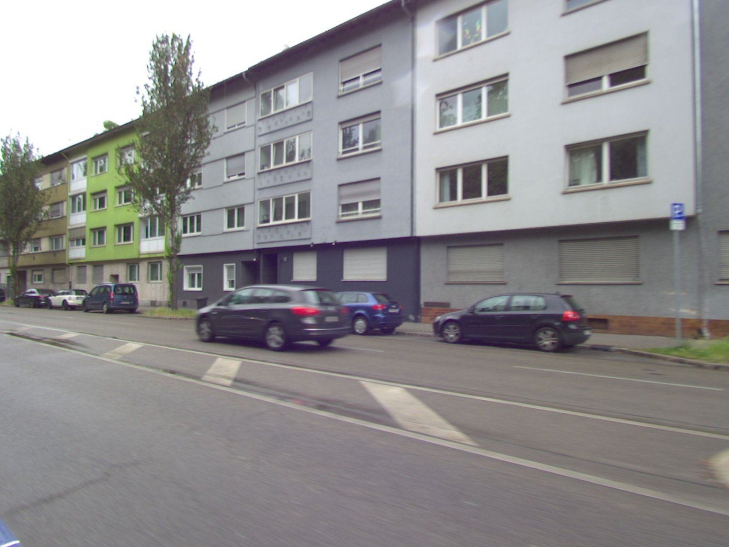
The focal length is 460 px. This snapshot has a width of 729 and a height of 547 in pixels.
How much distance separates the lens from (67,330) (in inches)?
540

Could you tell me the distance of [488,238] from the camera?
57.7 ft

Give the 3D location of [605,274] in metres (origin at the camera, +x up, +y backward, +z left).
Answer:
(-0.02, -15.32, -7.70)

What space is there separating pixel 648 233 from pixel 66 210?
43.1 metres

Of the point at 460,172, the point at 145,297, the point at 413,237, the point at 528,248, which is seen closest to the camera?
the point at 528,248

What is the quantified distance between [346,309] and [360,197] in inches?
486

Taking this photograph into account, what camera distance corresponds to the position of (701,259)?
1375 centimetres

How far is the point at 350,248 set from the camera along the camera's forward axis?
21.7 m

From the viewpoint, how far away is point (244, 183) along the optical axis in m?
26.0

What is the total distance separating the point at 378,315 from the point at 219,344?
3839 millimetres

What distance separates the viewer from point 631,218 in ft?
48.5

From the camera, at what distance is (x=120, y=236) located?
115 feet

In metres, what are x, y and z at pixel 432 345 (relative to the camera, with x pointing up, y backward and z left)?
(-1.75, -11.70, -1.68)

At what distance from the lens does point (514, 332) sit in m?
12.1

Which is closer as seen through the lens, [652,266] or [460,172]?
[652,266]

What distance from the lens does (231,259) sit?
88.1ft

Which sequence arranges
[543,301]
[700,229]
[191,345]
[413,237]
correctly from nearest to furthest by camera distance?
[191,345]
[543,301]
[700,229]
[413,237]

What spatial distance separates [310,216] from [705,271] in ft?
50.8

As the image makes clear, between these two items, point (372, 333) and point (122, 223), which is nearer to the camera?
point (372, 333)

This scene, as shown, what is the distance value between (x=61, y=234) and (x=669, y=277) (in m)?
44.8

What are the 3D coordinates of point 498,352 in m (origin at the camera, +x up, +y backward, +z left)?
(-1.69, -10.35, -2.93)

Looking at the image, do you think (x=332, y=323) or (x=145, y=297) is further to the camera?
(x=145, y=297)

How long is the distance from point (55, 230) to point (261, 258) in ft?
90.7
